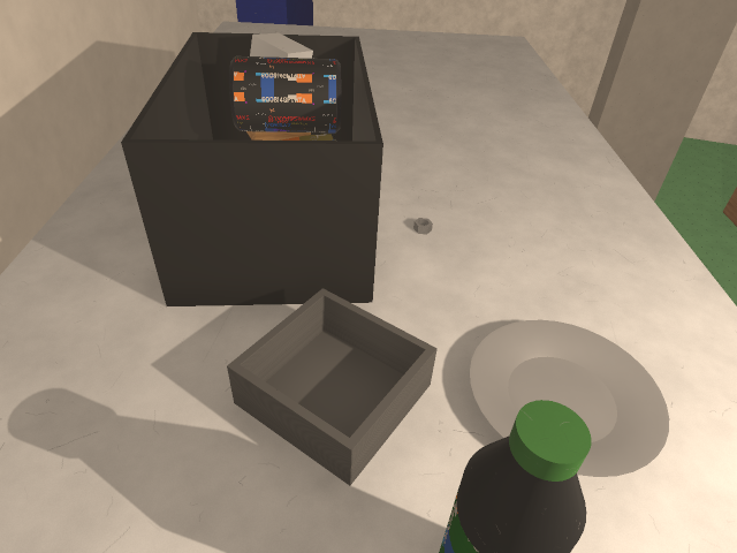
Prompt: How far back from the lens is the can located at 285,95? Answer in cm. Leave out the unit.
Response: 51.1

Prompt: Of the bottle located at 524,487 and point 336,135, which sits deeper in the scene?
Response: point 336,135

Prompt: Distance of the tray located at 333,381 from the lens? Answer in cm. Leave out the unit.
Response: 43.5

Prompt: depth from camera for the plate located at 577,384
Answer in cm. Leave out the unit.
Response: 44.4

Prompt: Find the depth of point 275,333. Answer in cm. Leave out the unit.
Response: 41.7

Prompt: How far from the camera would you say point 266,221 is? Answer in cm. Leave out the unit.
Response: 44.7

